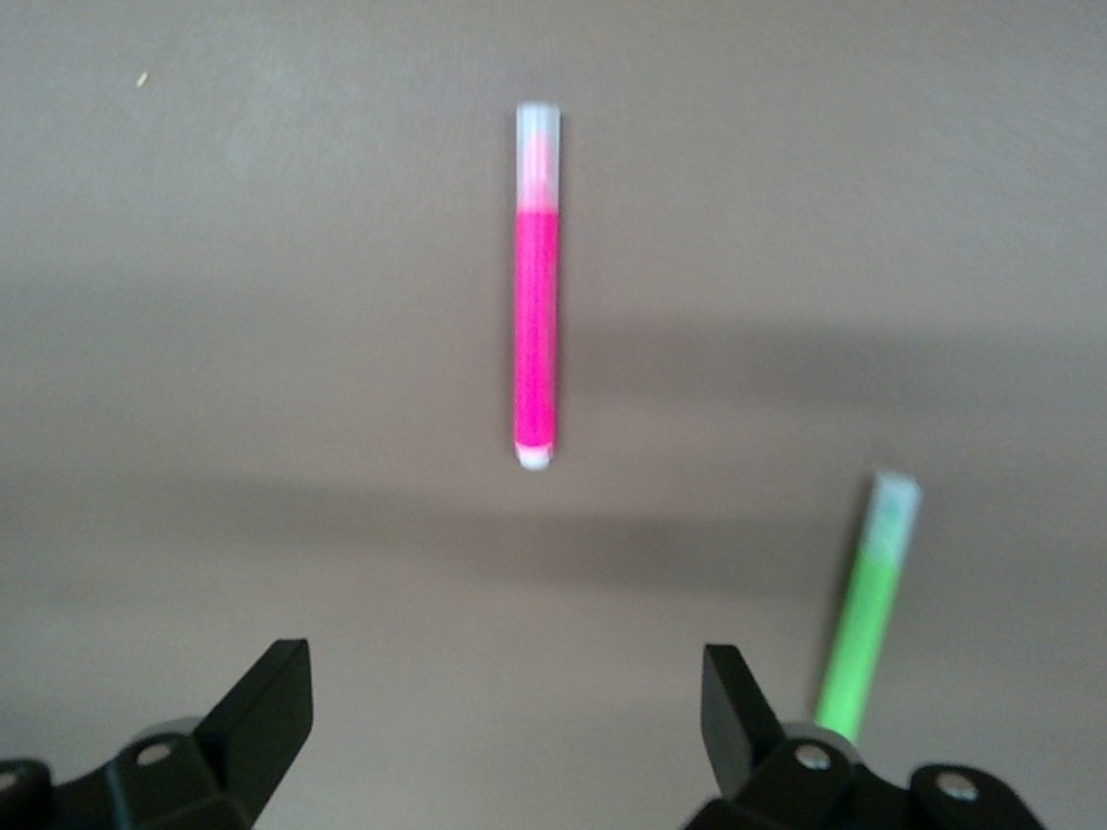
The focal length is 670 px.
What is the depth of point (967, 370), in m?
0.266
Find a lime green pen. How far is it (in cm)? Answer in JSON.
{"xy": [869, 609], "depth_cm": 28.9}
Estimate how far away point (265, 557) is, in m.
0.294
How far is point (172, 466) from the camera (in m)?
0.283
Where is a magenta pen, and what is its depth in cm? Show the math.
Position in the image: (538, 286)
Endpoints: (534, 469), (538, 104)
Apparent size = sqrt((538 - 534)^2 + (469 - 104)^2) = 365 px
Actual size: about 13.8 cm
Depth = focal length * actual size / apparent size = 670 * 13.8 / 365 = 25.3 cm
